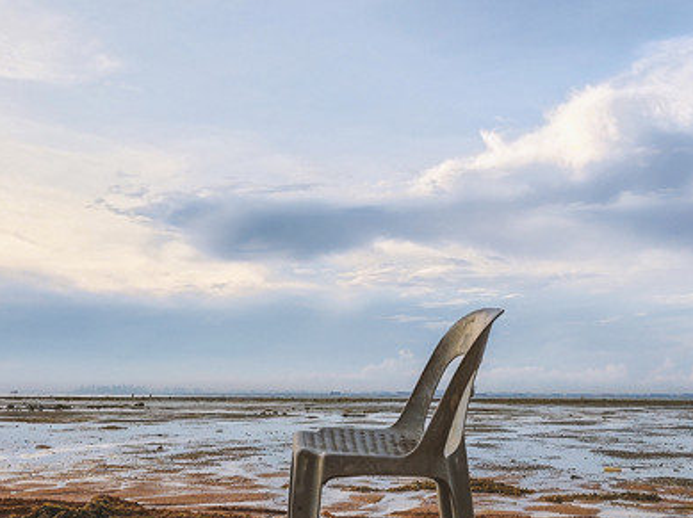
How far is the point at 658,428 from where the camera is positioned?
24.4 metres

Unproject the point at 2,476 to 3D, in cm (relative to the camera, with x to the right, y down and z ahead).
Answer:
(-470, 299, 1031)

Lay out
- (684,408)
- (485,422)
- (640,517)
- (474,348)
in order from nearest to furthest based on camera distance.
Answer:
(474,348) < (640,517) < (485,422) < (684,408)

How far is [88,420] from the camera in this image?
2692 cm

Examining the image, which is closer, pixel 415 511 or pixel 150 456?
pixel 415 511

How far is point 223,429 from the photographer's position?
2168 cm

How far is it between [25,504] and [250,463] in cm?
479

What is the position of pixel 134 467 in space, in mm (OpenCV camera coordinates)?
(-3276, 3234, 11736)

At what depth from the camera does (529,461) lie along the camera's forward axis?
12915 millimetres

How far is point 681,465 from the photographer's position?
12.5 metres

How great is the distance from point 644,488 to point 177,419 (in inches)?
885

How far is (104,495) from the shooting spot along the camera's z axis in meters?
8.33

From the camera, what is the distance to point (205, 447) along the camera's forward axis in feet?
50.9

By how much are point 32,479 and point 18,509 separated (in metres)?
2.74

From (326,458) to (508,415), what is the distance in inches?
1289

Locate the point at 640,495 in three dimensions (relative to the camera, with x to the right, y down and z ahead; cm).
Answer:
(329, 268, 879)

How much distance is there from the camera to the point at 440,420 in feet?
11.8

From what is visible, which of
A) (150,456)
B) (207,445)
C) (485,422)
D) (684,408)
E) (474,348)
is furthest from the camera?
(684,408)

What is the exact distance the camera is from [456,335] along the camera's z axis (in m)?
4.34

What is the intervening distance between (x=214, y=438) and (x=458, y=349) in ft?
48.7

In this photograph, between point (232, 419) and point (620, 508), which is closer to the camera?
point (620, 508)

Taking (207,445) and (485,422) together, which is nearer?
(207,445)

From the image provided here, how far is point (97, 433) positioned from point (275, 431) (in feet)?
15.4
